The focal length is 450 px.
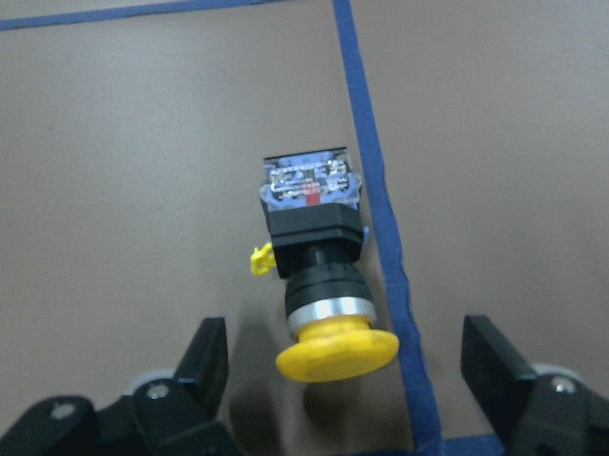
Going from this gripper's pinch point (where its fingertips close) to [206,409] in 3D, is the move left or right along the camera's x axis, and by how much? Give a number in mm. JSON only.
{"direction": "left", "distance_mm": 40}

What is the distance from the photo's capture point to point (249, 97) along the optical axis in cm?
22.2

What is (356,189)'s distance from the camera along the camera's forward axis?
6.34 inches

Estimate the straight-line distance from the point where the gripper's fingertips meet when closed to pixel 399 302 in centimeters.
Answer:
2.7

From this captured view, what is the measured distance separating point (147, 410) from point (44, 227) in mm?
131

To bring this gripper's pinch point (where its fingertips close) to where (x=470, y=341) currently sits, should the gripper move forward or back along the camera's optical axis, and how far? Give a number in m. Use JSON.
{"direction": "back", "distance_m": 0.020}

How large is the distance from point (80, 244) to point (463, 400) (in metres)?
0.163

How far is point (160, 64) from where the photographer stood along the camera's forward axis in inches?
9.23

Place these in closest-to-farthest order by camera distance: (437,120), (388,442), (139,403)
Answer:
(139,403)
(388,442)
(437,120)

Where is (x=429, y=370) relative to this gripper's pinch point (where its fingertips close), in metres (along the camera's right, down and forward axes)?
(0.031, 0.013, 0.001)

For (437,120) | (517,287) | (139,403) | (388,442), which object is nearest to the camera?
(139,403)

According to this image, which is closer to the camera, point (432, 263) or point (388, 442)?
point (388, 442)

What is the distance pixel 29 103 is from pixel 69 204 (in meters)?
0.071

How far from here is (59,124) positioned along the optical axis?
0.218 metres

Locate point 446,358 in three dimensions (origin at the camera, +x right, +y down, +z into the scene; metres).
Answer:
(0.049, 0.048, 0.162)

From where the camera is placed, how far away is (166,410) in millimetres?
97

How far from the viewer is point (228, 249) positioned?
0.184 meters

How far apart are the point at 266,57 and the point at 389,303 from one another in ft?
0.474

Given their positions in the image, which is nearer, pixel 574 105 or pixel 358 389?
pixel 358 389

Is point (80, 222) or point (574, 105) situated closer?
point (80, 222)

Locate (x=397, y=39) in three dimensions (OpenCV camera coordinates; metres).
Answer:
(0.045, -0.100, 0.237)

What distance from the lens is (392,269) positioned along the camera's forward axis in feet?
0.585

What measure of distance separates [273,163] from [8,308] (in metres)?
0.120

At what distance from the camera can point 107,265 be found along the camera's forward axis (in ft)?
0.599

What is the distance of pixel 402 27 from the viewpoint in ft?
0.792

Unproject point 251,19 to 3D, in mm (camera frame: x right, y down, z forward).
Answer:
(-34, -116, 248)

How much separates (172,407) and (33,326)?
107mm
